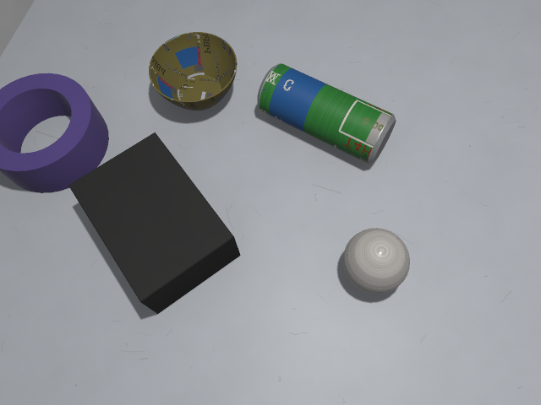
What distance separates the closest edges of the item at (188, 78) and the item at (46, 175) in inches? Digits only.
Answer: 2.5
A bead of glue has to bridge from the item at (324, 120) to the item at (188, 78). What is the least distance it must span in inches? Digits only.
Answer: 1.1
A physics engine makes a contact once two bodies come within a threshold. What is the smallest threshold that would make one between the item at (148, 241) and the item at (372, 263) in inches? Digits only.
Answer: 3.7
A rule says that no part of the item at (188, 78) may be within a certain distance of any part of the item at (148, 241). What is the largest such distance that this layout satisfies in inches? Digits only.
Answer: 1.7
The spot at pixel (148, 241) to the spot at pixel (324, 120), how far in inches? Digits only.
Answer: 7.8
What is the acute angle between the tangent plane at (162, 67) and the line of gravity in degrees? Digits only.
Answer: 24
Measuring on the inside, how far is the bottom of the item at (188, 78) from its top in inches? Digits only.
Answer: 1.7
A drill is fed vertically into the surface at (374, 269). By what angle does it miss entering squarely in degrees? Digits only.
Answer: 35
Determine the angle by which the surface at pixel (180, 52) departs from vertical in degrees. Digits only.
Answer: 24
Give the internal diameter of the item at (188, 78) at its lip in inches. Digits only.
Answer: 3.5
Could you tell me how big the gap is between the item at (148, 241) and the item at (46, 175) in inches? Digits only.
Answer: 1.3
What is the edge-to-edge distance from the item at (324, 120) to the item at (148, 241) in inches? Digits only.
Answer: 4.1
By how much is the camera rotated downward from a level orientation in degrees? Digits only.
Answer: 66
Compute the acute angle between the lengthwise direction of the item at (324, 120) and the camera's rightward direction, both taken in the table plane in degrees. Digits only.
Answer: 32
